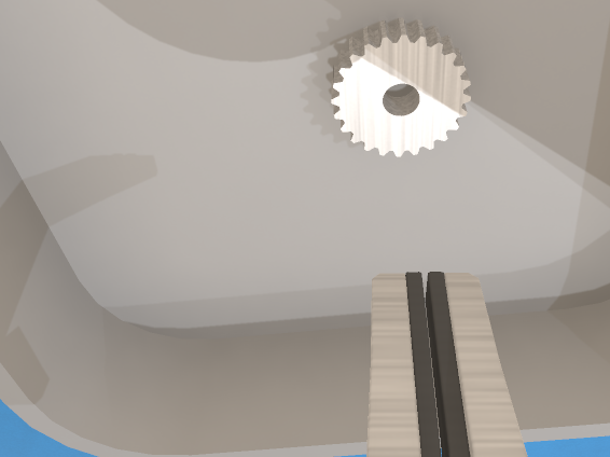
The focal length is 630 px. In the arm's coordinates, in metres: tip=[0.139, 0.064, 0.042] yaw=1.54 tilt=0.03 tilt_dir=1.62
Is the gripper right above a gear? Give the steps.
Gear: pixel (389, 67)
Where the gripper would land: (392, 74)
Gap right in the picture ≈ 0.000 m
Gap up in the picture ≈ 0.002 m
Picture right, in the arm's axes = (cos(yaw), sin(yaw)) = (cos(1.54), sin(1.54)) = (0.031, 1.000)
Picture up, in the arm's axes = (-sin(yaw), cos(yaw)) = (-1.000, 0.031)
Move = gap right * picture right + gap up * picture up = 0.000 * (0.031, 1.000) + 0.002 * (-1.000, 0.031) = (-0.002, 0.000) m
Goal = tip + move = (0.139, 0.064) + (-0.002, 0.000) = (0.137, 0.064) m
Length of the move = sqrt((-0.002)^2 + 0.000^2) = 0.002 m
Lined up (within 0.02 m)? 0.002 < 0.02, so yes
